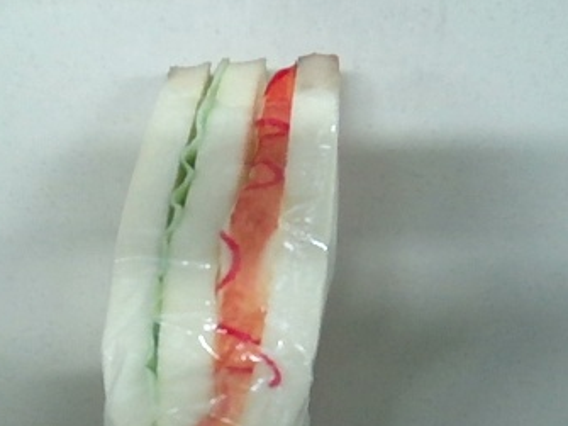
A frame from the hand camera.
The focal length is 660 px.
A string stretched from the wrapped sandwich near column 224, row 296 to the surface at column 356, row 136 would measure 9.4 cm.
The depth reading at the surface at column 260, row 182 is 14.6 cm.
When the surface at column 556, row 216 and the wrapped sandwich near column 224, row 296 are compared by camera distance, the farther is the surface at column 556, row 216.
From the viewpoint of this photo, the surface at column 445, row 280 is 22.0 cm away.
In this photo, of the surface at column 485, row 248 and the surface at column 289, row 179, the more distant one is the surface at column 485, row 248.
